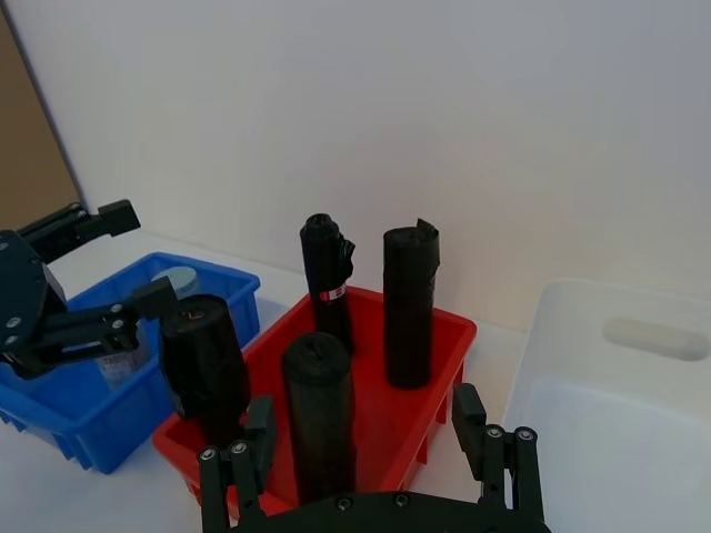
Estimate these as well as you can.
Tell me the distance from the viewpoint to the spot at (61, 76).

Around 68.0 cm.

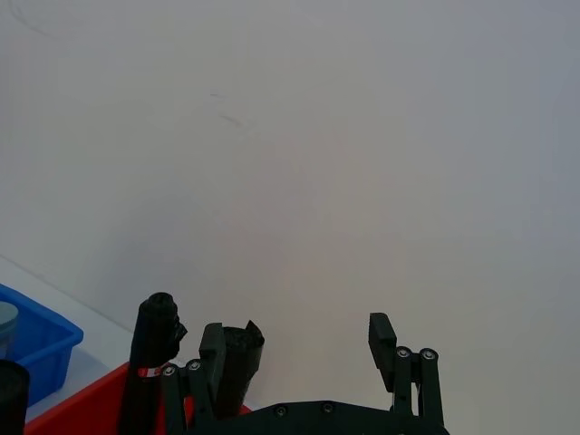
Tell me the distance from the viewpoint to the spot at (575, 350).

Around 34.8 cm.

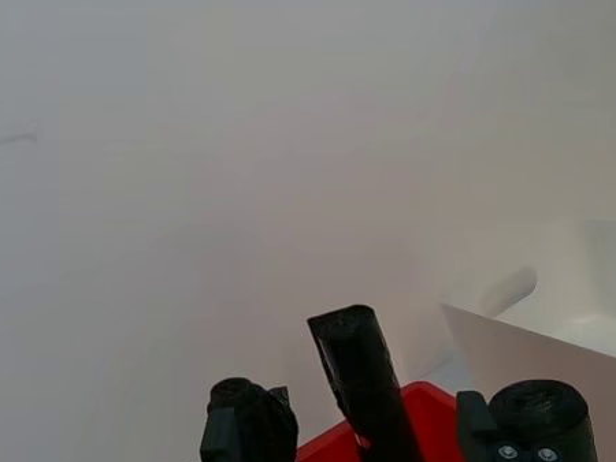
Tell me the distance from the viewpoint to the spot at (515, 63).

Around 58.7 cm.

